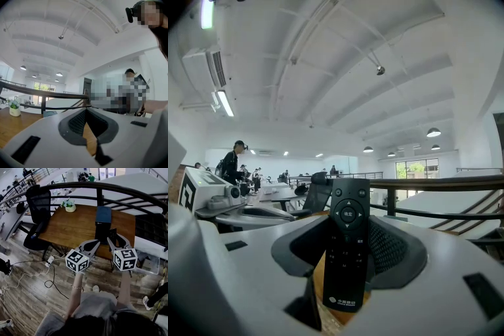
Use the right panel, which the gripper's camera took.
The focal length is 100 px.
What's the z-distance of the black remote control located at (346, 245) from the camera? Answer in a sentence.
In this image, the depth of the black remote control located at (346, 245) is roughly 89 mm.

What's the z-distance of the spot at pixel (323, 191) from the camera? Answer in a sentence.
In this image, the depth of the spot at pixel (323, 191) is roughly 1230 mm.

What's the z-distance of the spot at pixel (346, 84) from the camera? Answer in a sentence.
In this image, the depth of the spot at pixel (346, 84) is roughly 2448 mm.

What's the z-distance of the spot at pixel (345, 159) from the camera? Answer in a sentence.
In this image, the depth of the spot at pixel (345, 159) is roughly 5381 mm.

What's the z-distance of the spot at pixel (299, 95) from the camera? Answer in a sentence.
In this image, the depth of the spot at pixel (299, 95) is roughly 2728 mm.

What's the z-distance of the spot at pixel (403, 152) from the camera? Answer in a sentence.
In this image, the depth of the spot at pixel (403, 152) is roughly 5136 mm.

